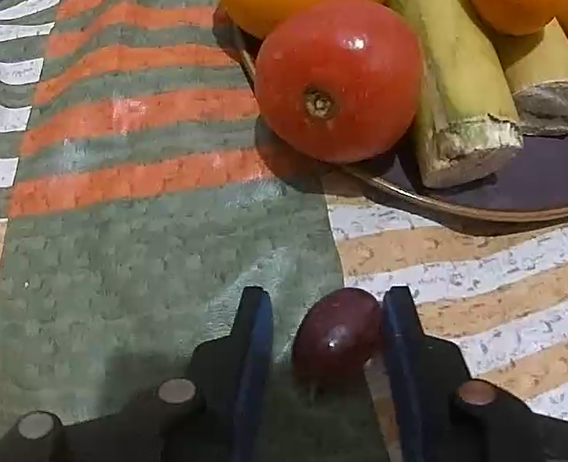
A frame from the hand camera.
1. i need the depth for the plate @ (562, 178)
The camera depth at the plate @ (562, 178) is 147 mm.
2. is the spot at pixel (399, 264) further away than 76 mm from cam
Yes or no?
Yes
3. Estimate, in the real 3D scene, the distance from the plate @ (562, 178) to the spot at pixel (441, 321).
Measured point to point, the plate @ (562, 178) and the spot at pixel (441, 321) are 71 mm apart.
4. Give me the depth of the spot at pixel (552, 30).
The camera is separated from the spot at pixel (552, 30) by 143 mm.
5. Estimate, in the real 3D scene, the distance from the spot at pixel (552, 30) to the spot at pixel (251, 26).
Taking depth into account, the spot at pixel (552, 30) and the spot at pixel (251, 26) are 109 mm apart.
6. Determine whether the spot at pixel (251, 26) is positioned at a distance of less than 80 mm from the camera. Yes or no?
No
